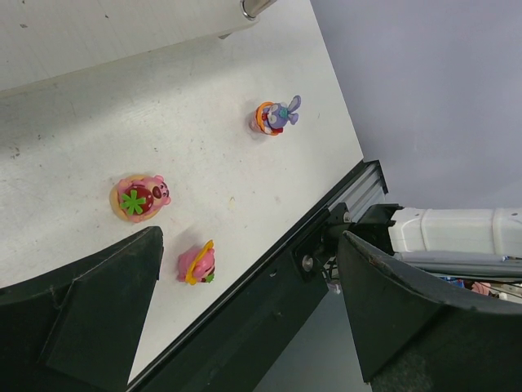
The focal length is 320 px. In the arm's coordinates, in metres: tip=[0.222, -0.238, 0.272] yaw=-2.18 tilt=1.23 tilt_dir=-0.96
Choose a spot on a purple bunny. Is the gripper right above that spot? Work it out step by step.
Purple bunny: at (278, 114)
Spot straight below the gripper: (82, 249)
Error right in the picture ≈ 0.214 m
Error up in the picture ≈ 0.200 m
Picture right, in the arm's axes = (cos(yaw), sin(yaw)) = (cos(-2.18), sin(-2.18)) = (-0.572, -0.820)
Picture up, in the arm's axes = (-sin(yaw), cos(yaw)) = (0.820, -0.572)
Move = error right × picture right + error up × picture up = 0.214 × (-0.572, -0.820) + 0.200 × (0.820, -0.572) = (0.042, -0.290) m
New position = tip + move = (0.222, -0.238) + (0.042, -0.290) = (0.264, -0.528) m
Length of the move = √(0.042² + (-0.290)²) = 0.293 m
Lined up (within 0.02 m)? 0.293 ≥ 0.02, so no
